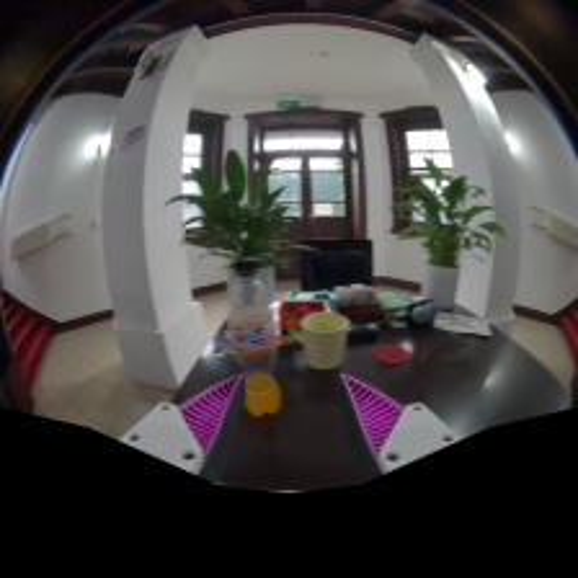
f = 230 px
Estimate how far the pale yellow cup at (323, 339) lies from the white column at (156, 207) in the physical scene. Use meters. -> About 1.169 metres.
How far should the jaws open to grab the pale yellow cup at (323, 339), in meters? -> About 0.081 metres.
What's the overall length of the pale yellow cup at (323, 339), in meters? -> About 0.114 metres.
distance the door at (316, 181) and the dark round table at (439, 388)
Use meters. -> About 3.507 metres.
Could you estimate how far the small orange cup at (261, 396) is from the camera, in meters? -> About 0.326 metres.
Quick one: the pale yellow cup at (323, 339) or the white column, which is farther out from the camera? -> The white column.
